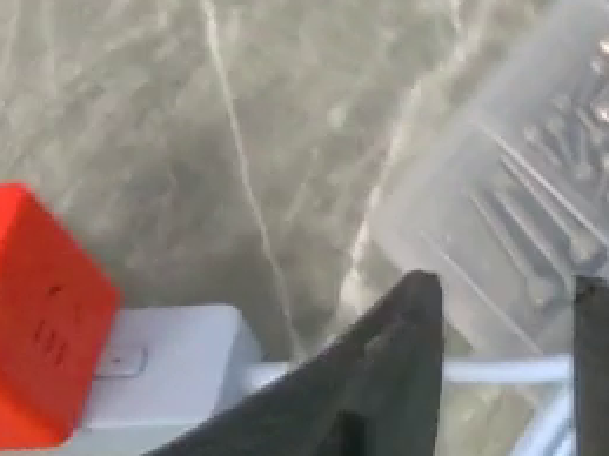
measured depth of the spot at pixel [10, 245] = 32.3 cm
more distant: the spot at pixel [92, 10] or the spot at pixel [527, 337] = The spot at pixel [92, 10]
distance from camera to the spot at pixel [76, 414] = 34.4 cm
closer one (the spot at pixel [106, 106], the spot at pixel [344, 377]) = The spot at pixel [344, 377]
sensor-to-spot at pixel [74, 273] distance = 35.1 cm
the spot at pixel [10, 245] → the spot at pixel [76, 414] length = 5.9 cm
